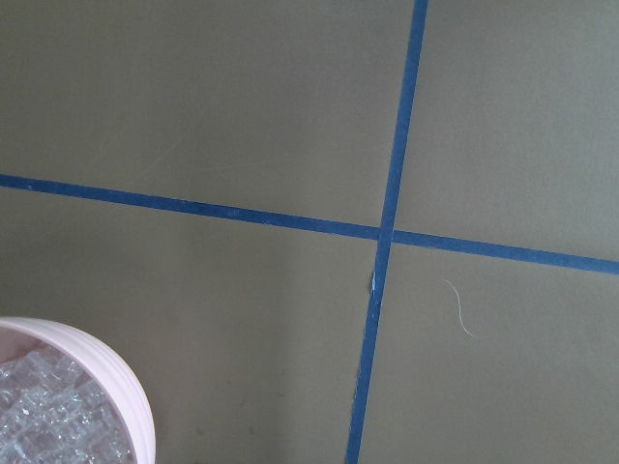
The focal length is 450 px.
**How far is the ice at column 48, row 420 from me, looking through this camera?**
That's 313mm.

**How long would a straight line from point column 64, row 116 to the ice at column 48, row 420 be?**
My estimate is 231mm.

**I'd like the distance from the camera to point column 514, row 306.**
Depth: 347mm.

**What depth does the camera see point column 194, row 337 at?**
It's roughly 361mm from the lens.

